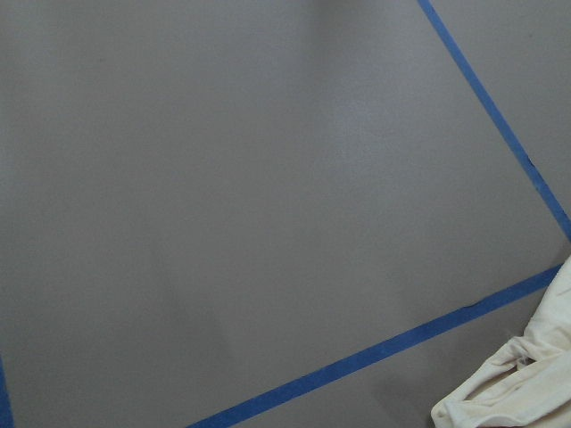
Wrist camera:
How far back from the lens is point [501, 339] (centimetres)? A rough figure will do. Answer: 28 centimetres.
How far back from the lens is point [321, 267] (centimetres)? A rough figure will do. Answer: 29 centimetres.
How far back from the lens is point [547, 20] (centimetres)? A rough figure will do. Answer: 36 centimetres.
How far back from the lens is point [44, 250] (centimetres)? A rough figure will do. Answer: 28 centimetres.
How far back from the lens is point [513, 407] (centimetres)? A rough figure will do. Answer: 25 centimetres.
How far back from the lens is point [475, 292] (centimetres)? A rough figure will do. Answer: 29 centimetres.
